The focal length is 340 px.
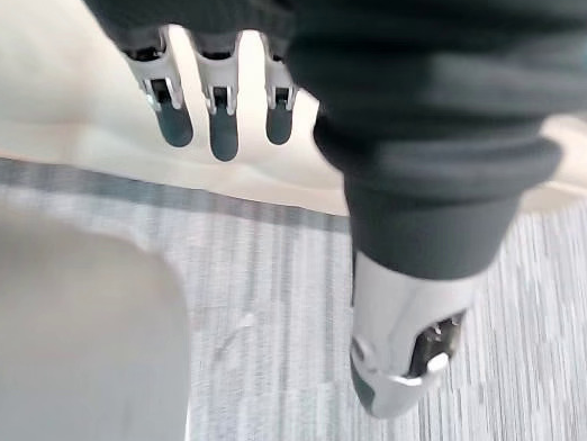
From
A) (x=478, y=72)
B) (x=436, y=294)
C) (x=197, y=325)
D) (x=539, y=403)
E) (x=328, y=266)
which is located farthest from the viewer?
(x=539, y=403)

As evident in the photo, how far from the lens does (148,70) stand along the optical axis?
0.383ft

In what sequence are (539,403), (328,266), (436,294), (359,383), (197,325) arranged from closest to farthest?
(436,294)
(359,383)
(197,325)
(328,266)
(539,403)

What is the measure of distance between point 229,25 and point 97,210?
52.8 centimetres

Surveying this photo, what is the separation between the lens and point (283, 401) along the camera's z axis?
0.66 metres

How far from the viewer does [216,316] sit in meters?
0.60

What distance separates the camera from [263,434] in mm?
629

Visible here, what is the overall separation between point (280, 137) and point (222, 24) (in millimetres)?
94

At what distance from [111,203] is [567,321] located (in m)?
1.77

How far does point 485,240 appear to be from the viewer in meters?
0.07

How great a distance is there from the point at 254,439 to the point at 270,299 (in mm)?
246

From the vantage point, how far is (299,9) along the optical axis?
55 mm

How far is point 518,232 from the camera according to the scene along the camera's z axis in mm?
1320

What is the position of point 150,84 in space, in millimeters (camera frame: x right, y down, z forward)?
(-54, -51, 126)

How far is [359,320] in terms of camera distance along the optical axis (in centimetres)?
9.8

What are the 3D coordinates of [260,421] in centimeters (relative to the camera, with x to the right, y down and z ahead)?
(-6.3, 36.9, 62.7)

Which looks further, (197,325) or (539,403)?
(539,403)

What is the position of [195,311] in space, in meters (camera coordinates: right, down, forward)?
(-0.172, 0.156, 0.581)

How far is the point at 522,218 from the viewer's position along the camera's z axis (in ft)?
4.45

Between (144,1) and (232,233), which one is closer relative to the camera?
(144,1)

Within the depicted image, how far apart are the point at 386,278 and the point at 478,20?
0.167ft

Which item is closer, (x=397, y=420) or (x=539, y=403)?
(x=397, y=420)

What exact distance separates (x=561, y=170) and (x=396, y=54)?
552mm
